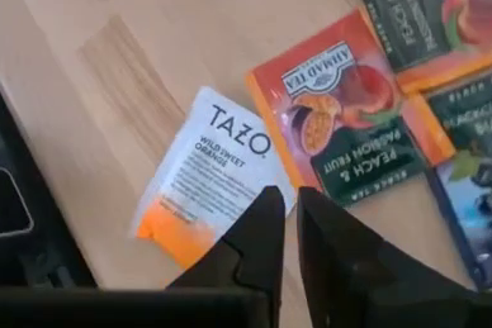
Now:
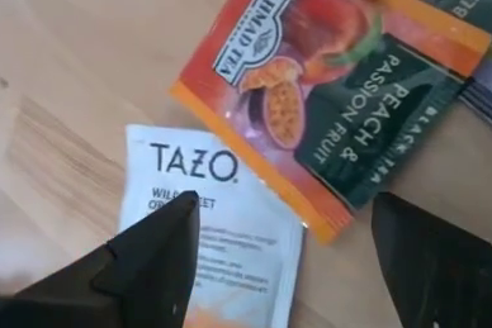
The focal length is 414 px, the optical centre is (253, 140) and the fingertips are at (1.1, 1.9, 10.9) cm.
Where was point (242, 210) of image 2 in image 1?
[260, 177]
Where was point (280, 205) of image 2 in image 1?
[288, 186]
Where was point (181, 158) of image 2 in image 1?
[232, 125]
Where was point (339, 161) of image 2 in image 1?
[337, 177]
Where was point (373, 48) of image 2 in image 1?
[389, 120]
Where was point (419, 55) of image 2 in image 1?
[412, 138]
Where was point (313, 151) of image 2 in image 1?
[324, 163]
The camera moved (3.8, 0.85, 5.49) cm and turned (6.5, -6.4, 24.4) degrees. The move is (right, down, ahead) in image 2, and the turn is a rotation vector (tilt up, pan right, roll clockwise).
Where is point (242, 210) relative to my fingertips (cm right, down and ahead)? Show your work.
Match in image 1: (260, 177)
Lens distortion: small
Without the rotation = (260, 177) rotated by (-6.5, 6.4, -24.4) degrees = (331, 208)
Disparity in x = 331 - 242 = 89 px
Pixels from centre = 331 - 253 = 78 px
Depth = (focal length * move right - pixels from centre * move ahead) / disparity = (414 * 3.8 - 78 * 5.49) / 89 = (1573.2 - 428.22) / 89 = 1144.98 / 89 = 12.9 cm
Right of the camera = (x - centre x) * depth / focal length = (242 - 253) * 12.9 / 414 = -0.3 cm
Down from the camera = (y - centre y) * depth / focal length = (210 - 140) * 12.9 / 414 = 2.2 cm
Offset = (right, down, depth) - fingertips = (-0.3, 2.2, 12.9) - (1.1, 1.9, 10.9) = (-1.4, 0.3, 2.0) cm
Between the fingers? no
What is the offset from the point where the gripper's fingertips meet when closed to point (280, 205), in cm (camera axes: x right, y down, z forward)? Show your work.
Match in image 1: (288, 186)
Lens distortion: small
Without the rotation = (288, 186) rotated by (-6.5, 6.4, -24.4) degrees = (362, 205)
Disparity in x = 362 - 280 = 82 px
Pixels from centre = 362 - 253 = 109 px
Depth = (focal length * move right - pixels from centre * move ahead) / disparity = (414 * 3.8 - 109 * 5.49) / 82 = (1573.2 - 598.41) / 82 = 974.79 / 82 = 11.9 cm
Right of the camera = (x - centre x) * depth / focal length = (280 - 253) * 11.9 / 414 = 0.8 cm
Down from the camera = (y - centre y) * depth / focal length = (205 - 140) * 11.9 / 414 = 1.9 cm
Offset = (right, down, depth) - fingertips = (0.8, 1.9, 11.9) - (1.1, 1.9, 10.9) = (-0.3, 0.0, 1.0) cm
Between the fingers? maybe
